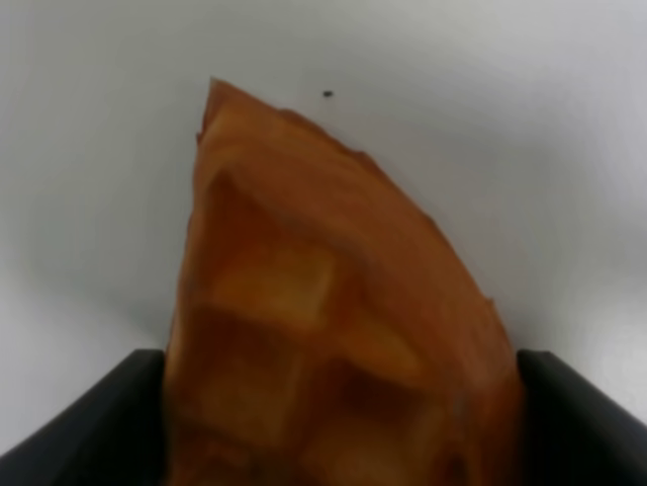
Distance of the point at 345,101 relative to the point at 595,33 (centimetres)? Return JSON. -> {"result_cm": 4.5}
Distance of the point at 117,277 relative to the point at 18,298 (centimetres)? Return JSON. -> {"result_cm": 2.6}
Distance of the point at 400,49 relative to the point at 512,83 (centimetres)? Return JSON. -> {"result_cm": 2.1}
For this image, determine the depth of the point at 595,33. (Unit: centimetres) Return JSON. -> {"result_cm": 10.6}
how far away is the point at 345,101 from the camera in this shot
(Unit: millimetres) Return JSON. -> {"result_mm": 117}
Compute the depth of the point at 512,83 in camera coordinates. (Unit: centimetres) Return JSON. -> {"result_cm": 11.0}
